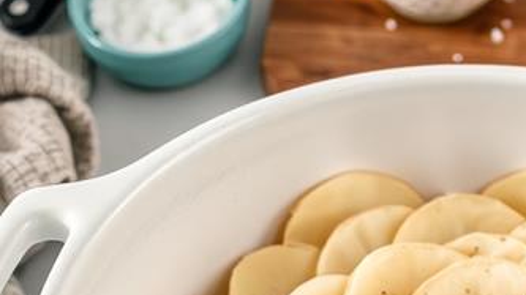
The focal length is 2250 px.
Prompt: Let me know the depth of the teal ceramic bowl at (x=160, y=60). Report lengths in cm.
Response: around 100.5cm

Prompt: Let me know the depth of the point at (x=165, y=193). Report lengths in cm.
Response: around 86.3cm

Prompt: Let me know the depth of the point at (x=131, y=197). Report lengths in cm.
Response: around 85.2cm

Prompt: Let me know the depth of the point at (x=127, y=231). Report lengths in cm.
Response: around 85.3cm

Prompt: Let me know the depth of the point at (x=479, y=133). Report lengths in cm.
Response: around 91.3cm

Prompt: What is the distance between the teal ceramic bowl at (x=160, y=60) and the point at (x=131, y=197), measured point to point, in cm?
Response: around 17.0cm

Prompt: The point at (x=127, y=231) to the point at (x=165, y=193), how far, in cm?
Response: around 2.2cm

